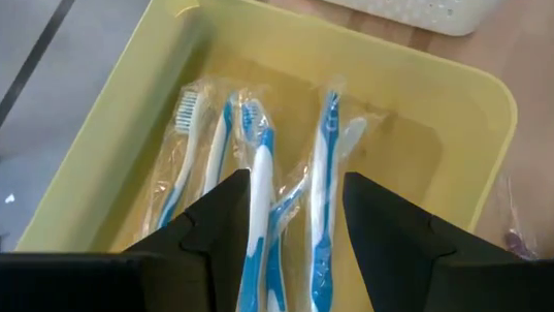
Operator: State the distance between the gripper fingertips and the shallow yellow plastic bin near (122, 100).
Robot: Approx. 5.4 in
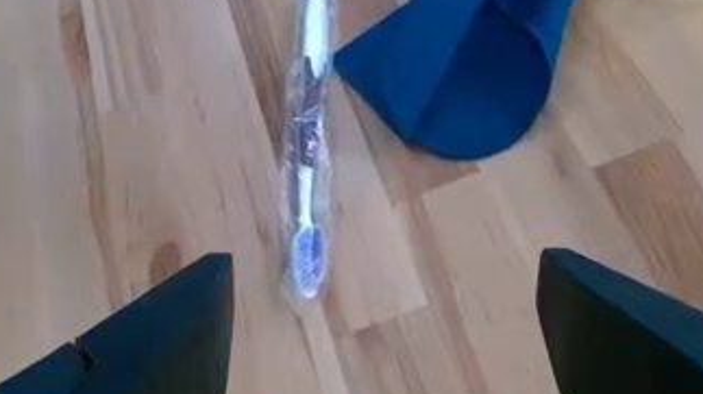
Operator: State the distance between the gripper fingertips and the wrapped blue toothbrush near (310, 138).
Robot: Approx. 9.3 in
